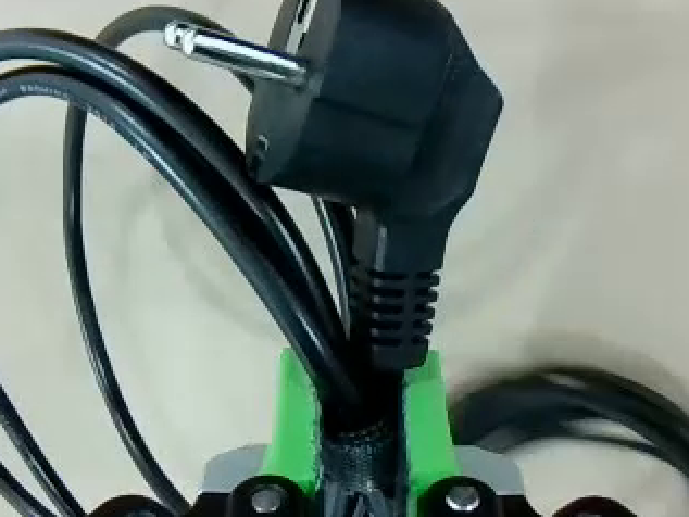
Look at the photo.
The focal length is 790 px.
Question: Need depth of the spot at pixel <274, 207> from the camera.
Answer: about 0.136 meters

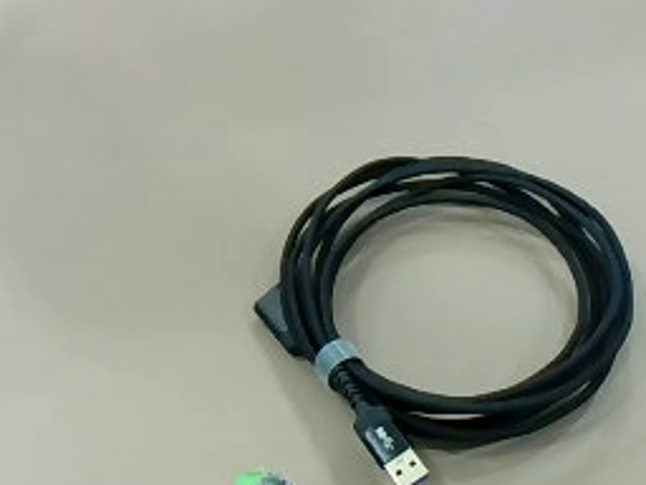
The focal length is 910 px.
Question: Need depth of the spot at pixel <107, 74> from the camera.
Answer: about 0.540 meters

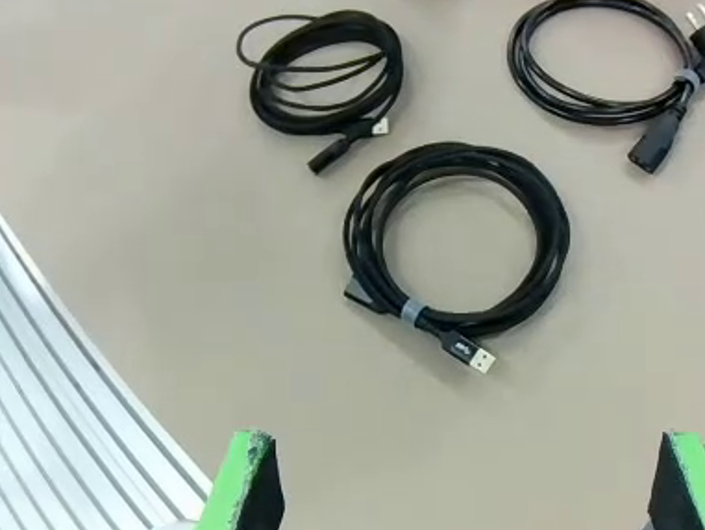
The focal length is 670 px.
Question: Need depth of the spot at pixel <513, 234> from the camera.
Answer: about 0.459 meters

